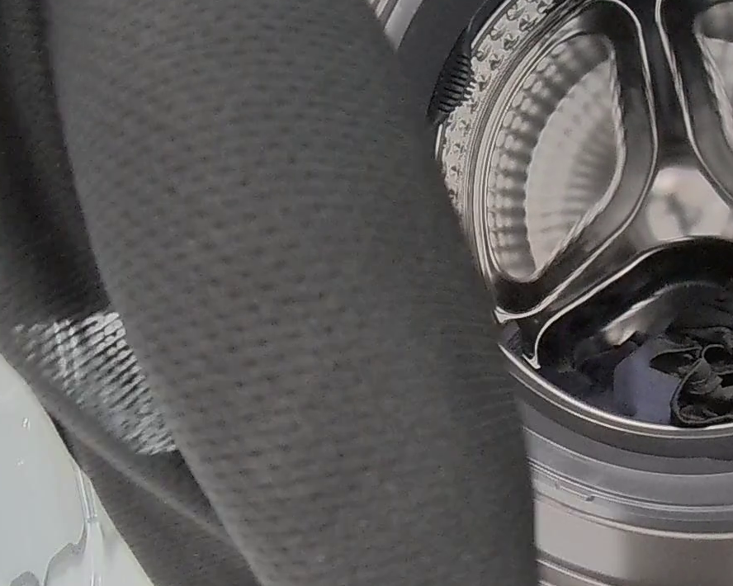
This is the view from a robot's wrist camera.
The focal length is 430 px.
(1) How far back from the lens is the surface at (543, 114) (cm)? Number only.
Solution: 47.7
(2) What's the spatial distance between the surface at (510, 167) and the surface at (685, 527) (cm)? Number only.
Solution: 45.3
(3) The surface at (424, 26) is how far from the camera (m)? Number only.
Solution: 0.228
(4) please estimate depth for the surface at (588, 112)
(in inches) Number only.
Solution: 16.9
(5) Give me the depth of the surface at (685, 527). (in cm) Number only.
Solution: 14.4
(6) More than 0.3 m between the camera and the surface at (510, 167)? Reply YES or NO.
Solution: YES
